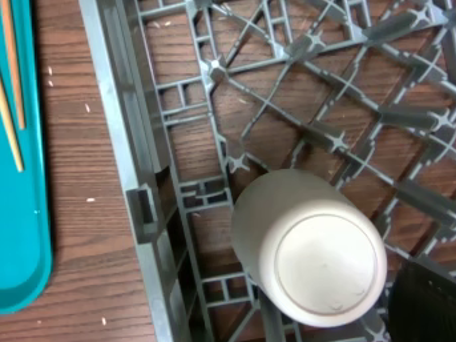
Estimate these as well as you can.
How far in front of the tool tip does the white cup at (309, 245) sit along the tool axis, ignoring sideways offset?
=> Around 7.4 cm forward.
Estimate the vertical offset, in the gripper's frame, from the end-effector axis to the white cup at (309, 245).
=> You'd move 5.1 cm down.
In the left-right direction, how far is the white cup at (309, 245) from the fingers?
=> About 5.3 cm to the right, I think.
